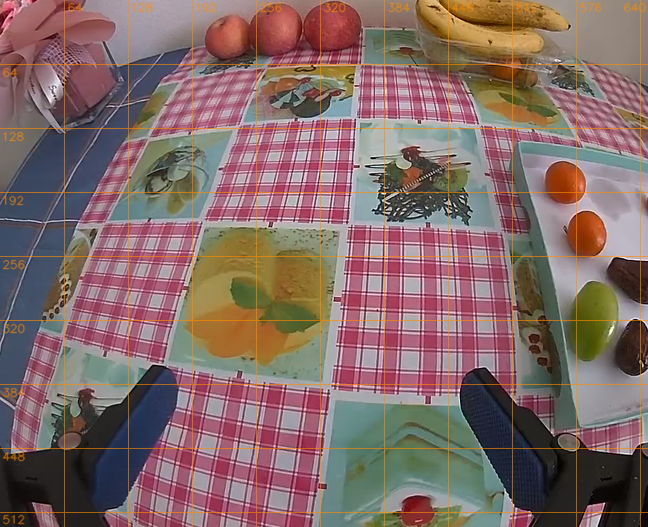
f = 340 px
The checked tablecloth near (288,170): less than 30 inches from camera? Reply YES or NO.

YES.

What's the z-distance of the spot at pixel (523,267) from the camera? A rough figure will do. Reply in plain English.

9 inches.

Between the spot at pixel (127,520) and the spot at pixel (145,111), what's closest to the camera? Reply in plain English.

The spot at pixel (127,520) is nearer the lens.

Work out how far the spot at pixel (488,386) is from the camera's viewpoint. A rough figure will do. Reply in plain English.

Roughly 3 inches from the viewpoint.

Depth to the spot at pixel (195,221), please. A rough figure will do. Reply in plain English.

Depth: 11 inches.

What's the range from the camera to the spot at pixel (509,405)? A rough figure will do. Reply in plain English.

I'd say 3 inches.

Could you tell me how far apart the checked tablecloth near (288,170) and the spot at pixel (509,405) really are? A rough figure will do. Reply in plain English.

Straight line: 11 inches.

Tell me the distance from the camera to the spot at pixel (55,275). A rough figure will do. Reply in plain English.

Looks like 11 inches.

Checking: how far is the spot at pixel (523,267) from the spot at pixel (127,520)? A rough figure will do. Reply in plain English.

I get 14 inches.

